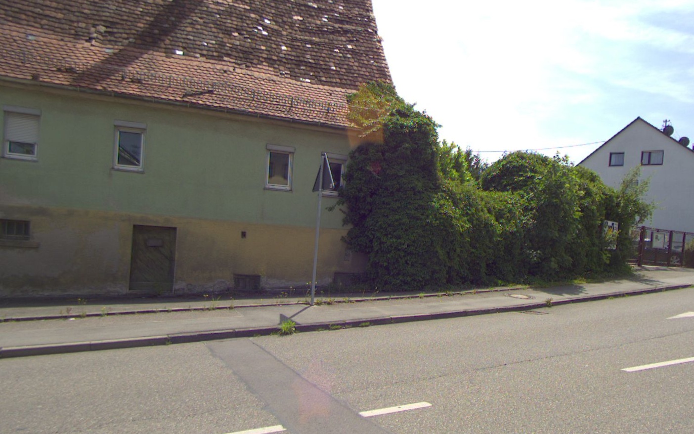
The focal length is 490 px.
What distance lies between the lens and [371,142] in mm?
14003

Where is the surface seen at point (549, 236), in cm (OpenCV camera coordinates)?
(670, 61, 1591)

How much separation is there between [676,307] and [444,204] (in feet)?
20.4

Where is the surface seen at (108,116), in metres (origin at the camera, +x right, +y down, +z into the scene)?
(-6.00, -2.42, 12.57)

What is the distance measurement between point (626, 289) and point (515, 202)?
422cm

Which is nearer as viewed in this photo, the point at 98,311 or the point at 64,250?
the point at 98,311

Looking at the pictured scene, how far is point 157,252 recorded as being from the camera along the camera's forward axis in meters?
13.0

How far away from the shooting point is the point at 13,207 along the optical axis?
39.0 feet

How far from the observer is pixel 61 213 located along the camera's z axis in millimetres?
12159

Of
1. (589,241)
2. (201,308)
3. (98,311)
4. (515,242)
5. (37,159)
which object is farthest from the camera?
(589,241)

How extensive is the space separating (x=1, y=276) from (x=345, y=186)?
28.7 feet

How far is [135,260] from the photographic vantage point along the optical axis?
508 inches

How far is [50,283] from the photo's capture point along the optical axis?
39.7 feet

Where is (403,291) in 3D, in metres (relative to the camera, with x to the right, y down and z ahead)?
(1.45, 1.83, 12.27)

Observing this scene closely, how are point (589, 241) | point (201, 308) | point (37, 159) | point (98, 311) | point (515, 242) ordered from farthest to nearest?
point (589, 241), point (515, 242), point (37, 159), point (201, 308), point (98, 311)

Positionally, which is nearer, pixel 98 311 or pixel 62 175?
pixel 98 311

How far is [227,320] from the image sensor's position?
8.26m

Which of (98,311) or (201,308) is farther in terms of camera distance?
(201,308)

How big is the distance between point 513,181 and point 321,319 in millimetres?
11469

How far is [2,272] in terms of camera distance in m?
11.8

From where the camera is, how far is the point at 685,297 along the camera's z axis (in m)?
13.4

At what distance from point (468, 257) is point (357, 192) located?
3758 mm

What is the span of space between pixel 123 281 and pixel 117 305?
3.30 meters
